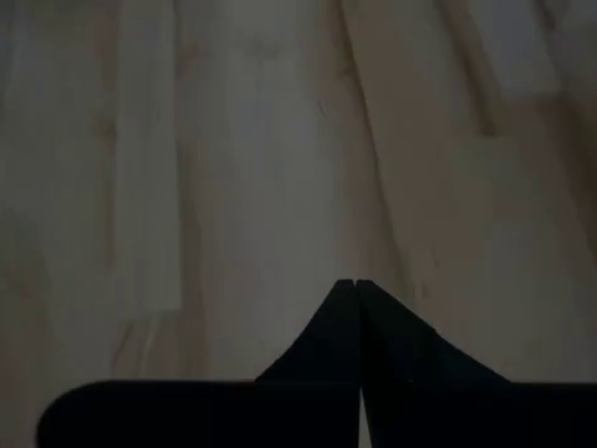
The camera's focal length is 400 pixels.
- So how far away from us is the point at (226,177) in this picture?
- 279 millimetres
- I'd like the distance from the camera to the point at (544,123).
- 258 millimetres
- Estimate how far from the lens the point at (585,281) is.
- 223 millimetres
- How far away from the viewer does the point at (412,34) sit?
- 296 millimetres
- How far is the point at (35,116) from where the picture was taken?
- 320 millimetres
- If I'm looking through this camera, how far away is the point at (289,116)?
- 288 millimetres
- Is the point at (256,144) more than 100 millimetres from where the picture was taken? (Y/N)
- Y
